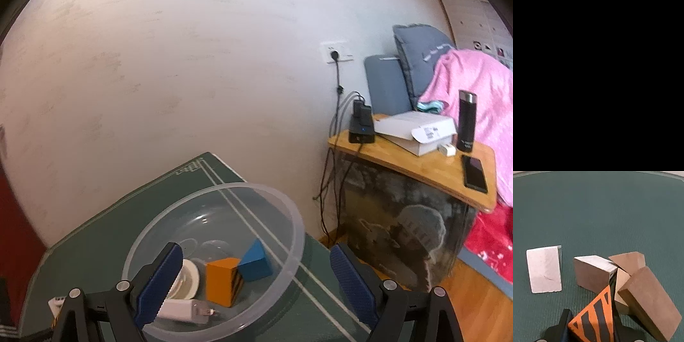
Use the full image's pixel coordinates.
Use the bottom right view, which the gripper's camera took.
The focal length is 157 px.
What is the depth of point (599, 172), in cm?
32.0
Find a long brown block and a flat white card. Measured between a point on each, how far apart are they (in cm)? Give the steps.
Long brown block: pixel (649, 301), depth ≈ 10.8 cm
Flat white card: pixel (544, 274), depth ≈ 13.9 cm
Gap in the image plane ≈ 8.7 cm
Depth gap = 13.9 - 10.8 = 3.1 cm
Distance = √(gap in the image plane² + depth gap²) = √(8.7² + 3.1²) = 9.2 cm
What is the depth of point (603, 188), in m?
0.267
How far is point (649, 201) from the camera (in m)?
0.242
